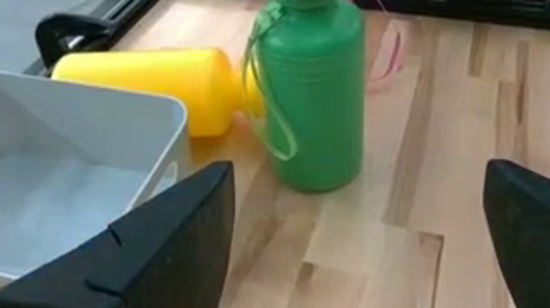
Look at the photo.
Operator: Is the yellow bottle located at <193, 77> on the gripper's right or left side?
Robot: left
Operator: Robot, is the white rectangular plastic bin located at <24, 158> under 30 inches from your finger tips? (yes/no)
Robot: Yes
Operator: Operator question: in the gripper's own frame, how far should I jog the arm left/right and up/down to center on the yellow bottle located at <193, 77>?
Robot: In the end effector's frame, pointing the fingers straight at the yellow bottle located at <193, 77> calls for a shift of 10.3 centimetres left and 8.3 centimetres down.
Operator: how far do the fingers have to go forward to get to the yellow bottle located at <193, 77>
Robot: 30.4 centimetres along the approach axis.
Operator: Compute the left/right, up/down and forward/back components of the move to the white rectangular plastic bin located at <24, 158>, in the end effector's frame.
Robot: It's 24.4 centimetres left, 15.1 centimetres down and 29.7 centimetres forward in the gripper's frame.
